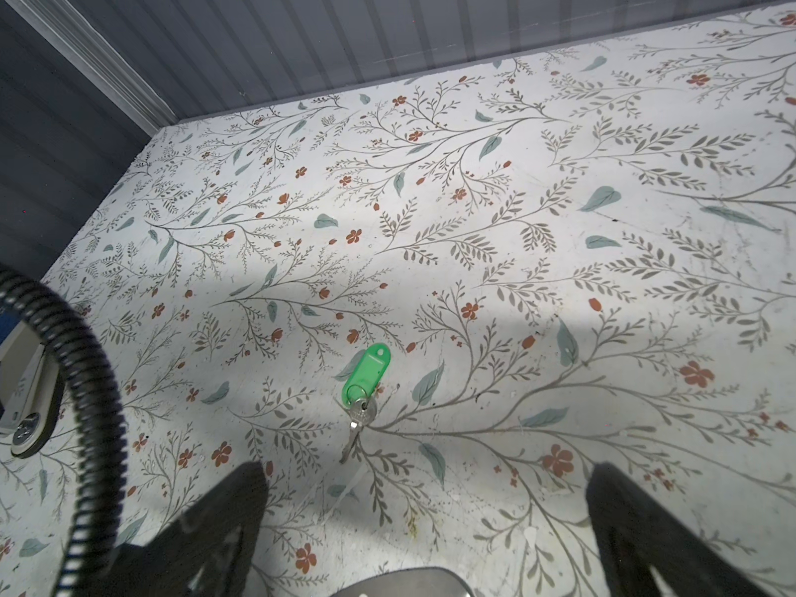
- How much does the wrist need to advance for the fingertips to be even with the green tag located at (368,372)? Tell me briefly.
- About 13.7 cm, forward only.
- Is the target, the green tag located at (368,372), left or right of where the fingers are? Tell me briefly.
- I'm going with left.
